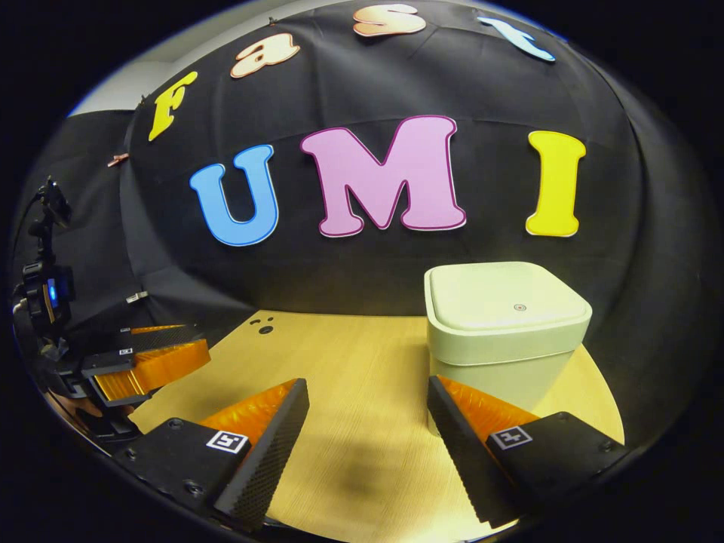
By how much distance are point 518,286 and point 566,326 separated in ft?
0.327

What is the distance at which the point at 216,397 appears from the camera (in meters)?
0.429

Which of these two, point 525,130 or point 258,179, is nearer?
point 525,130

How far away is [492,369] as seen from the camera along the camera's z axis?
208mm

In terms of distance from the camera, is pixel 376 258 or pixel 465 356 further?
pixel 376 258

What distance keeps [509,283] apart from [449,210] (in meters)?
0.273

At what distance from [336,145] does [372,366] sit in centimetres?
57.9

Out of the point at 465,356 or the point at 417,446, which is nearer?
the point at 465,356

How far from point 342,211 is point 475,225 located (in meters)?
0.313

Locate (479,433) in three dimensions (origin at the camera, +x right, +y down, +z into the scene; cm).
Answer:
(4.9, 7.6, 7.0)

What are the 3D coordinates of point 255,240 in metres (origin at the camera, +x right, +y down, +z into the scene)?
(-0.303, -0.100, 0.637)

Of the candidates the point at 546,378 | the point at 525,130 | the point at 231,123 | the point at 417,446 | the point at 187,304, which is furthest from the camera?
the point at 187,304

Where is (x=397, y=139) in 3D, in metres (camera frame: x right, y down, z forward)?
(0.075, -0.319, 0.437)

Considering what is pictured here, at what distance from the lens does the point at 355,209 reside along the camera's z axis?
549 millimetres

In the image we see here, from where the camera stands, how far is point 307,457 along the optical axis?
0.926ft

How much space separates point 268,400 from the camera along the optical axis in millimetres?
105

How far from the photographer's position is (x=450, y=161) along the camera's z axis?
43.6 cm

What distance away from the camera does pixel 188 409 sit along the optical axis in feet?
1.227

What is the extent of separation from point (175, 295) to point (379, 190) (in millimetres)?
873

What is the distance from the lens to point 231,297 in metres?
0.840

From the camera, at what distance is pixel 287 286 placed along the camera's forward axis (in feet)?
2.434

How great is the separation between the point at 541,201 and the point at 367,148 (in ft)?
1.360

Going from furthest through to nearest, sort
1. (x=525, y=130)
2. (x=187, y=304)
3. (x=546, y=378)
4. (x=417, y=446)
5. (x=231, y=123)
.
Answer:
1. (x=187, y=304)
2. (x=231, y=123)
3. (x=525, y=130)
4. (x=417, y=446)
5. (x=546, y=378)
